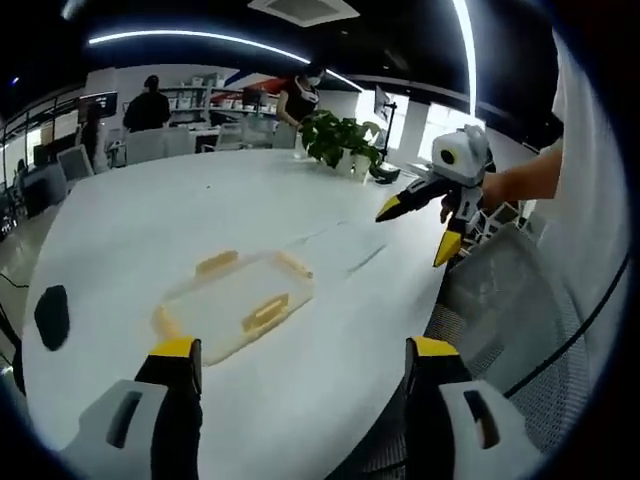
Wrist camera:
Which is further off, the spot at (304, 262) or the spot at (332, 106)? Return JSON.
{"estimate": "spot at (332, 106)"}
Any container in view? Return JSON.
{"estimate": true}
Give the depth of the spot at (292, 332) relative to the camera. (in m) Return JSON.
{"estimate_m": 0.208}
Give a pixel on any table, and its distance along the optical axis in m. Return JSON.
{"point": [150, 220], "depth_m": 0.337}
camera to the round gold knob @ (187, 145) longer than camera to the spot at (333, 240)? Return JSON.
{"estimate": null}
